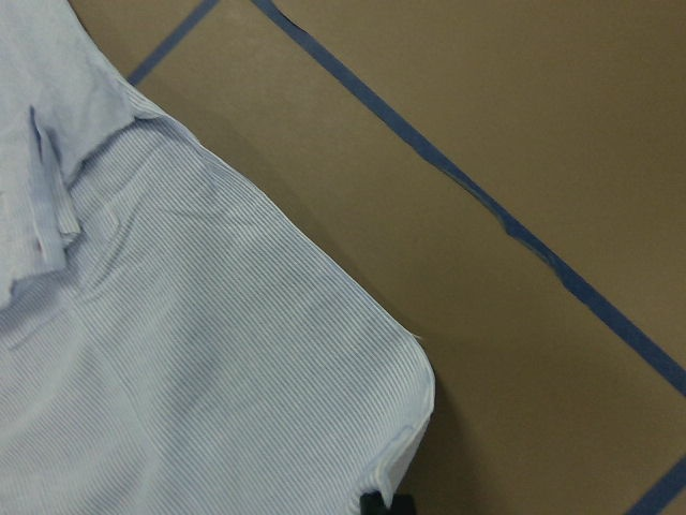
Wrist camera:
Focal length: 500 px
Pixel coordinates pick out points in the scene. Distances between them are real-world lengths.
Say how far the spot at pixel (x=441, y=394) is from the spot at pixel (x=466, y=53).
Roughly 20.3 centimeters
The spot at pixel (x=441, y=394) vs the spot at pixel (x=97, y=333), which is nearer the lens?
The spot at pixel (x=441, y=394)
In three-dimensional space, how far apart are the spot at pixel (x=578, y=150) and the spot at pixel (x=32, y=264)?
Roughly 34.3 centimeters
